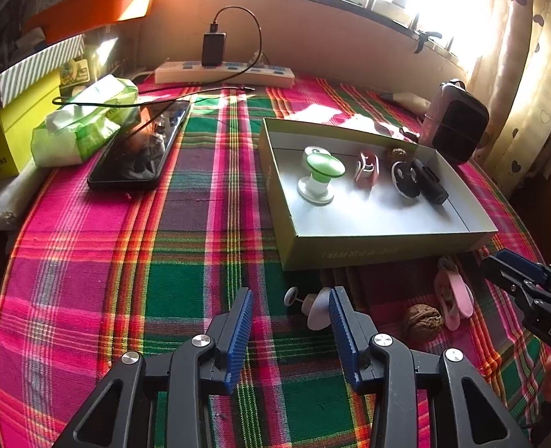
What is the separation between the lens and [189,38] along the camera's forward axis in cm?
41.5

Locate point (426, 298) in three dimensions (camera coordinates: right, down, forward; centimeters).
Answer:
(12.0, 5.9, 16.1)

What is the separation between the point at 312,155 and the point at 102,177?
7.24 inches

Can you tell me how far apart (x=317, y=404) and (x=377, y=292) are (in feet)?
0.294

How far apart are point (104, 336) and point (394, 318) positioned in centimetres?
19.0

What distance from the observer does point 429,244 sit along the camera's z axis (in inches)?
6.40

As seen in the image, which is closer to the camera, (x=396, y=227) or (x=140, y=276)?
(x=140, y=276)

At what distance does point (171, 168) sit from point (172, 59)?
17.29 inches

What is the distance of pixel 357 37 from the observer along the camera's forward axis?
1.448 ft

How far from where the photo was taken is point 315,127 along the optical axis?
234 mm

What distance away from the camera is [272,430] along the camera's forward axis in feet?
0.304

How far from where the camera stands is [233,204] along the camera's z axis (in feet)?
0.620

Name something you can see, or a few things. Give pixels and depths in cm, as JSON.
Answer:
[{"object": "open green box", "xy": [370, 238], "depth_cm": 14.0}, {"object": "black phone", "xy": [141, 149], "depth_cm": 20.2}, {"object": "green-capped knob", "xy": [321, 171], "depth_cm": 18.2}, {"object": "white knob", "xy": [315, 307], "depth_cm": 12.3}, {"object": "pink clip", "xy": [455, 293], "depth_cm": 14.0}, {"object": "walnut", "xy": [424, 321], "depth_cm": 12.3}]

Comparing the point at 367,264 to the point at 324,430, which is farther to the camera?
the point at 367,264

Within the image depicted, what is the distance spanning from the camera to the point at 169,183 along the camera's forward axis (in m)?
0.193

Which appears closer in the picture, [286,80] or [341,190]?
[341,190]

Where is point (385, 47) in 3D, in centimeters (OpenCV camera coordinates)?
(26.9, -45.6, 45.4)

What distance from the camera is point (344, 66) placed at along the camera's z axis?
501 millimetres
